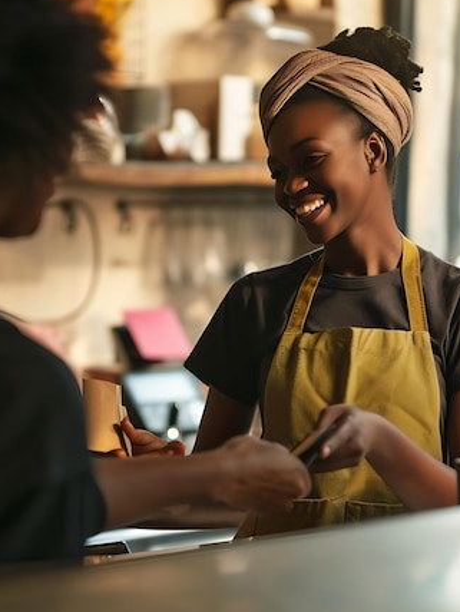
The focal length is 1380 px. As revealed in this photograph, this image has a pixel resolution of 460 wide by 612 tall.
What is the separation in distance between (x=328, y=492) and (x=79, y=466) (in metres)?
0.73

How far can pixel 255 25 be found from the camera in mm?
3811

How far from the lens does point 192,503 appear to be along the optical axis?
1.17 m

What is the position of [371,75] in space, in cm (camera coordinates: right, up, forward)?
(18, 29, 176)

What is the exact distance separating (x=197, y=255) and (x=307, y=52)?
2190mm

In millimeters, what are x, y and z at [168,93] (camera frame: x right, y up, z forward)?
(-170, 585, 3811)

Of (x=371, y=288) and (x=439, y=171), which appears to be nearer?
(x=371, y=288)

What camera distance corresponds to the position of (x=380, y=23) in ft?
13.5

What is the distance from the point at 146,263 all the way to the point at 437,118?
1.01 m

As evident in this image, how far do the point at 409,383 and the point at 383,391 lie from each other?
0.12ft

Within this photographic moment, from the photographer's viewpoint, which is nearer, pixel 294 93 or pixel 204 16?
pixel 294 93

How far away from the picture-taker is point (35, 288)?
369 cm

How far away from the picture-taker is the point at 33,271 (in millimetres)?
3684

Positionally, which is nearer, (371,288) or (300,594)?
(300,594)

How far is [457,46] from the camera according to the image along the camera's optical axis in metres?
4.17

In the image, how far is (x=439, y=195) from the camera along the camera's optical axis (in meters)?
4.16

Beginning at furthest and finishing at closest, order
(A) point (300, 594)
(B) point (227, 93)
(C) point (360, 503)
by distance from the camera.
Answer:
(B) point (227, 93) → (C) point (360, 503) → (A) point (300, 594)

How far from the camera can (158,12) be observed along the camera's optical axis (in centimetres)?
385

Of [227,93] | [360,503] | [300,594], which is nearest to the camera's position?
[300,594]

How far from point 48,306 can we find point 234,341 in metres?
1.95

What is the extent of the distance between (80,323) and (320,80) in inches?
83.4

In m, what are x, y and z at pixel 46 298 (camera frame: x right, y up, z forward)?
(-0.49, 0.02, 3.71)

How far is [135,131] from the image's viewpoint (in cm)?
360
